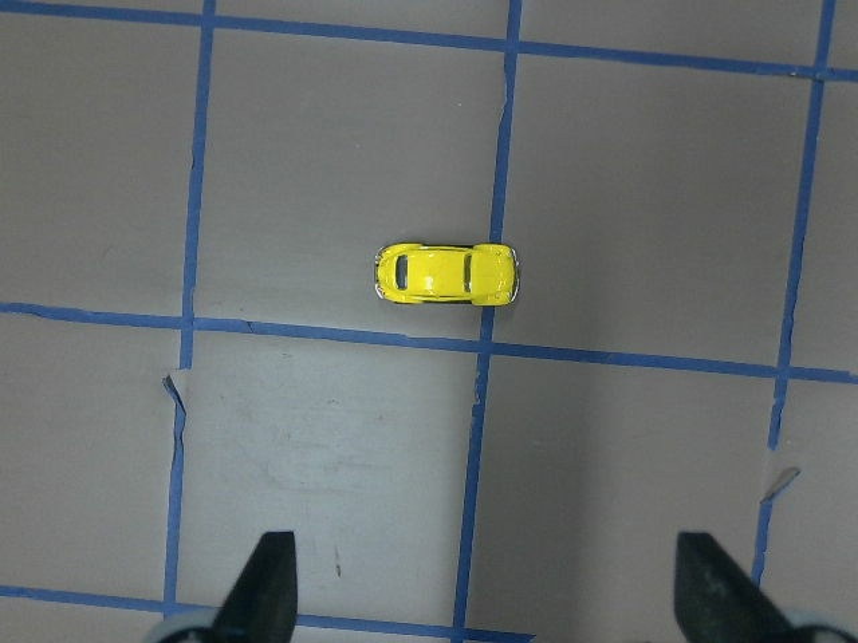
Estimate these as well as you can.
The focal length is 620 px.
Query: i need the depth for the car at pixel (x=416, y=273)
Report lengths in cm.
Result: 46.9 cm
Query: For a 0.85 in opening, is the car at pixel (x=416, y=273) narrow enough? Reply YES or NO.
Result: NO
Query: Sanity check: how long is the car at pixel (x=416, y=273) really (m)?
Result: 0.111 m
